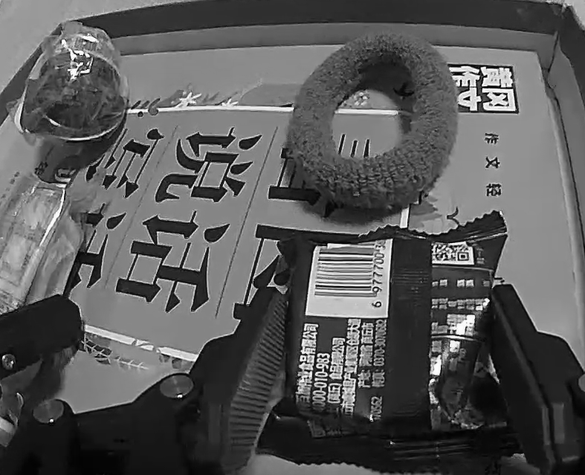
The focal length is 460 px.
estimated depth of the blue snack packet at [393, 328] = 4.4 in
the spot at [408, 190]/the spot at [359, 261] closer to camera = The spot at [359, 261]
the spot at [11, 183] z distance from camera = 8.6 in
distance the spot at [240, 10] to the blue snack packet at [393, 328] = 7.4 in
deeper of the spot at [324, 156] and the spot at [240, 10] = The spot at [240, 10]
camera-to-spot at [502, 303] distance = 3.9 in
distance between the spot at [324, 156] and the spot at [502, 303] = 3.2 in
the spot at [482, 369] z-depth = 4.0 in
